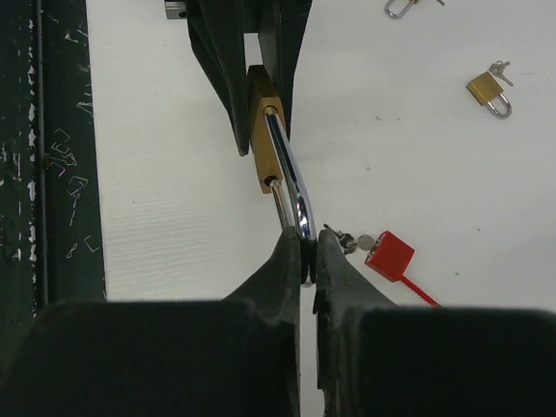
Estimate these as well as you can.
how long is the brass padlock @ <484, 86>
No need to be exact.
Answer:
58 millimeters
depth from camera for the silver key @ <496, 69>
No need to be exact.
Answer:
471 millimeters
